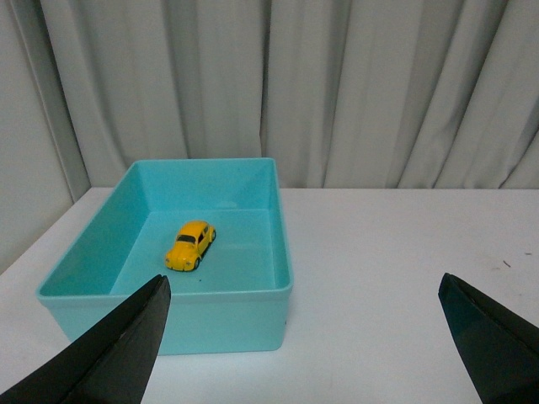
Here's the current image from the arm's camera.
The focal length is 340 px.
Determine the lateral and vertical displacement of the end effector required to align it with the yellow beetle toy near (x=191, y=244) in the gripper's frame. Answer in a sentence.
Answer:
The alignment correction needed for the yellow beetle toy near (x=191, y=244) in the end effector's frame is 11.4 centimeters left and 20.5 centimeters down.
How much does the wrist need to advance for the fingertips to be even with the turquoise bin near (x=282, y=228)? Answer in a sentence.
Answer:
In the pointing direction, the distance still to close between the jaws and the turquoise bin near (x=282, y=228) is 23.9 centimeters.
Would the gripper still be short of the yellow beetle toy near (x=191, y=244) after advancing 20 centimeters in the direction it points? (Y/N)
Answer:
Y
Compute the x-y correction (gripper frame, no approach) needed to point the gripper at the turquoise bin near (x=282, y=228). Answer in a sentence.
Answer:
The sideways and vertical offset from the gripper's axis to the turquoise bin near (x=282, y=228) is 0.7 centimeters right and 14.1 centimeters down.
